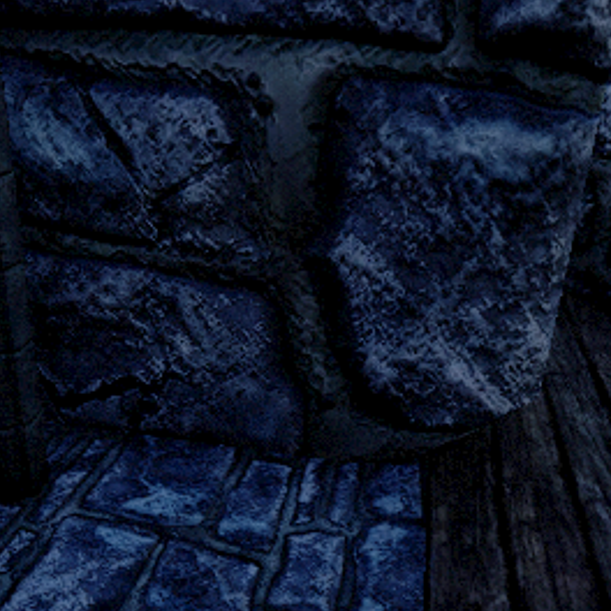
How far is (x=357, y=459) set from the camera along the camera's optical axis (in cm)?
196

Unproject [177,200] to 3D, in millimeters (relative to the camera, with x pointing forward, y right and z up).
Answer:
(1792, -301, 236)

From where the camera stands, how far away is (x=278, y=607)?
1.43m

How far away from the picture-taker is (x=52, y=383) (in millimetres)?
2019

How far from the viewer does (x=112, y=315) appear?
1.92 metres

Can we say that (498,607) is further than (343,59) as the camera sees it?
No

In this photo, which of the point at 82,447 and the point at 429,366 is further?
the point at 82,447

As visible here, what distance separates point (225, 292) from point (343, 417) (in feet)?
1.45

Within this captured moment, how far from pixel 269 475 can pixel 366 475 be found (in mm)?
256

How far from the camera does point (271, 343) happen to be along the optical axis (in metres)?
1.87

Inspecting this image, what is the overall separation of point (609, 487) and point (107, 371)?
53.5 inches

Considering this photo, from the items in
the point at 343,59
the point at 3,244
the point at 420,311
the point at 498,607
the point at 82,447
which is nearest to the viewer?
the point at 498,607

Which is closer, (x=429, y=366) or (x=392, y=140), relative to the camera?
(x=392, y=140)

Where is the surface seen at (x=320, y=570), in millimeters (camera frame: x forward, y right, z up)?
(1540, 33, -577)

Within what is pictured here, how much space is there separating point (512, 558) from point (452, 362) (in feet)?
1.60

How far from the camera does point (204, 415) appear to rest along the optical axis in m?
1.98

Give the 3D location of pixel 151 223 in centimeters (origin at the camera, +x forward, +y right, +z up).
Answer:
(182, -37, 19)

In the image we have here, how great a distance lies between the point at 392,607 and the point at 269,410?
66 cm

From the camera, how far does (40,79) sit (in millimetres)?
1754

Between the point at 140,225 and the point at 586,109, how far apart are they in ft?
3.43

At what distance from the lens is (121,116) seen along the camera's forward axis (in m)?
1.75

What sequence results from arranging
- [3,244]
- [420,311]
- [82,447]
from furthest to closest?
[82,447]
[420,311]
[3,244]

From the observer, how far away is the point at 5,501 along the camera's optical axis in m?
1.71
